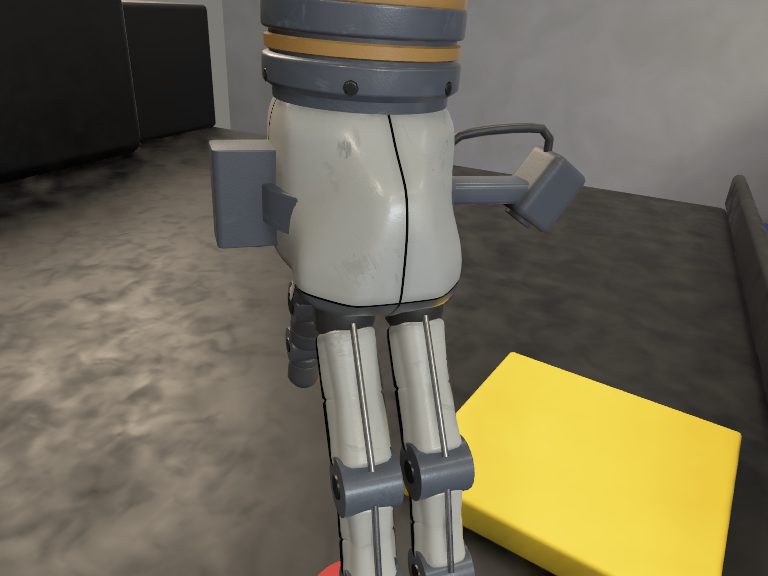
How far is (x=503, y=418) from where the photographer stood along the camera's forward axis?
0.418 metres

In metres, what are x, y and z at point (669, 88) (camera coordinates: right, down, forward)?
(1.704, -1.191, 3.427)

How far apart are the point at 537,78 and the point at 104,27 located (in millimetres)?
3231

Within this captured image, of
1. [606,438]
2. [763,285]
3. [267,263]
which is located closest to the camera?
[606,438]

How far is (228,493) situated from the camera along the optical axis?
14.59 inches

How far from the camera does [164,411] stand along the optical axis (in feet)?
1.445

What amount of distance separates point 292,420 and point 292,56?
1.087ft

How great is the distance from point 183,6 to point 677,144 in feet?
10.523

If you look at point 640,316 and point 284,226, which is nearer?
point 284,226

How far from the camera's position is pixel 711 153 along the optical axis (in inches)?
136.28

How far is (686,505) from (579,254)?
0.464 metres

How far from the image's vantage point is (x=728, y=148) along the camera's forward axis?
3.414 m

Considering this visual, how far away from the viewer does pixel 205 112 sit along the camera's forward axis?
53.55 inches

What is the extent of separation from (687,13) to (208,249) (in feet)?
11.556

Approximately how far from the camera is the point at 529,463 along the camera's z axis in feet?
1.239

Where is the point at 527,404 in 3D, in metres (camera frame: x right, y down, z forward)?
(0.109, 0.088, 0.435)

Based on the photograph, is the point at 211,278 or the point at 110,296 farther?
the point at 211,278

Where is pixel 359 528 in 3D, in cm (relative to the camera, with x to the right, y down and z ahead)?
(-0.7, 6.9, 16.4)

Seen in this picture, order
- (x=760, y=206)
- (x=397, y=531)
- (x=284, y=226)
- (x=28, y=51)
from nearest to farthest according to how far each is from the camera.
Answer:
(x=284, y=226) < (x=397, y=531) < (x=28, y=51) < (x=760, y=206)

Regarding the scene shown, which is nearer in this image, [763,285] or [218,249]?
[763,285]

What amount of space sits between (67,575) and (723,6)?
390.8 cm

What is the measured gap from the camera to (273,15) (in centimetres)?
15.2

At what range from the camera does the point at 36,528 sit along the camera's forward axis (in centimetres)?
34.0
